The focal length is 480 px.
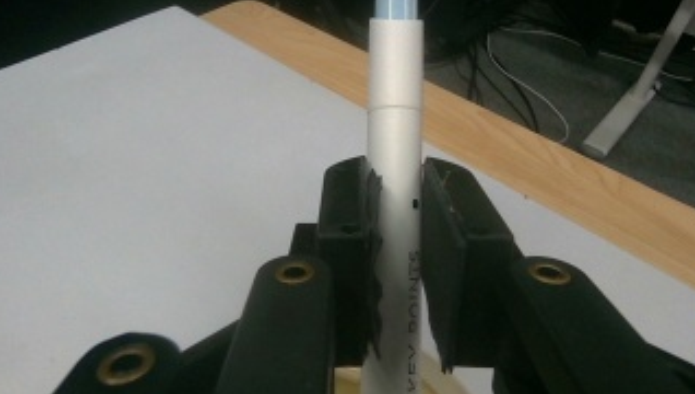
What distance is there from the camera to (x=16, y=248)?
0.894 ft

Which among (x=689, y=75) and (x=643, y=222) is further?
(x=689, y=75)

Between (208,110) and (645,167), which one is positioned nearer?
(208,110)

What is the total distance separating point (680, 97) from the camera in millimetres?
1519

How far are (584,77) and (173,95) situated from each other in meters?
1.581

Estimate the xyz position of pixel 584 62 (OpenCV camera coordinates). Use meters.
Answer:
(0.845, -0.480, 1.666)

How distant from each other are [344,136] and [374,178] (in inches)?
10.21

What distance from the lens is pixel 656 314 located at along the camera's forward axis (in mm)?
262

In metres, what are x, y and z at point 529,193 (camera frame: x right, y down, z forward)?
(0.134, -0.003, 0.349)

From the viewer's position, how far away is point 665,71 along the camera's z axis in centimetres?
158.4

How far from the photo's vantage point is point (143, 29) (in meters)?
0.451

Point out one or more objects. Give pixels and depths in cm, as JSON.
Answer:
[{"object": "white pen", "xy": [398, 184], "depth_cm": 9.6}]

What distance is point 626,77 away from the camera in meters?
1.608

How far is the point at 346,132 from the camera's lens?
1.171 feet

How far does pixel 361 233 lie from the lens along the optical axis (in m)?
0.078

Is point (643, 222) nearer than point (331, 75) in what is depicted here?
Yes

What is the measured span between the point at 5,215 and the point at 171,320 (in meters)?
0.136

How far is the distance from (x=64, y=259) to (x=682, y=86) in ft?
6.125
